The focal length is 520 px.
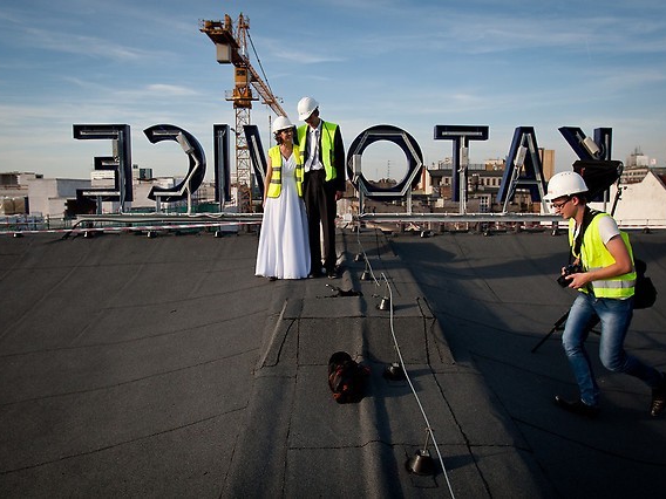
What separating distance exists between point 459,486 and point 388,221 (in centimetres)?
950

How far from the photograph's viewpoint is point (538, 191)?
44.4ft

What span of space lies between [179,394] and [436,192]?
4800cm

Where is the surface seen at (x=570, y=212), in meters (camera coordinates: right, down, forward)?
(2.14, -0.33, 4.67)

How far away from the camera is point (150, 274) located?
913 cm

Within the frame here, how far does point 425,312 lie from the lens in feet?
17.4

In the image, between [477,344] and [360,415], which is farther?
[477,344]

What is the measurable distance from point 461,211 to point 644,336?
6786 mm

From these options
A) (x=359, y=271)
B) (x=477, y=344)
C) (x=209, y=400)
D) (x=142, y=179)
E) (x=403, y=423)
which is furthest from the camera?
(x=142, y=179)

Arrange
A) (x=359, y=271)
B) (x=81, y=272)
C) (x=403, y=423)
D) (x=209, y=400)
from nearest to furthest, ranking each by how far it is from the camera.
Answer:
(x=403, y=423) → (x=209, y=400) → (x=359, y=271) → (x=81, y=272)

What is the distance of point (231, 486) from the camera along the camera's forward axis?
3.08 meters

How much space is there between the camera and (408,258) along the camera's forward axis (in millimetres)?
10011

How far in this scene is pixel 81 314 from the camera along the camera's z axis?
24.7ft

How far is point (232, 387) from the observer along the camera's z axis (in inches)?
187

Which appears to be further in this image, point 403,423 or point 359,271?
point 359,271

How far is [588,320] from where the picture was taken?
4595mm

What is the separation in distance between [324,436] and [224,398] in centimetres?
130

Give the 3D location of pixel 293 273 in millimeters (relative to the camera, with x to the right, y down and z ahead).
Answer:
(-566, 347, 7568)

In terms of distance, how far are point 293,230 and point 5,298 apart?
15.8ft

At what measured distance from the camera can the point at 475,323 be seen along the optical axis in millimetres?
6589

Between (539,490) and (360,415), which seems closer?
(539,490)

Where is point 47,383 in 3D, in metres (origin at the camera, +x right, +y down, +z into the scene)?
(-3.00, 1.41, 5.55)

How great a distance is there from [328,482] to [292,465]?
276 mm
